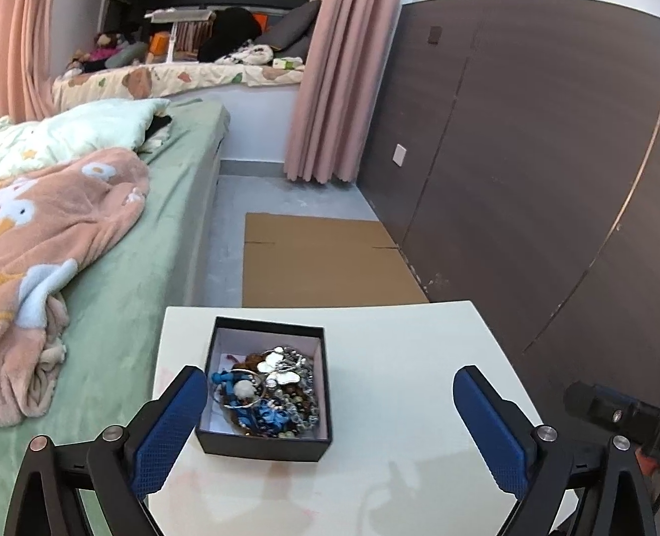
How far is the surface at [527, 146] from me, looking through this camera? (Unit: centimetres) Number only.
66.8
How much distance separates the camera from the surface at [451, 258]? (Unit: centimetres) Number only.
101.5
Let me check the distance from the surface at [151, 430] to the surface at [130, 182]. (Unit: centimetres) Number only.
58.7
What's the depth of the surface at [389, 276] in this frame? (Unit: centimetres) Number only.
120.3
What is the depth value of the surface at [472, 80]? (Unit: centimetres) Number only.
84.0
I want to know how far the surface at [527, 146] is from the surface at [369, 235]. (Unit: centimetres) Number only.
85.3
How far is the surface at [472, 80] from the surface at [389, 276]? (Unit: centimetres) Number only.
82.3
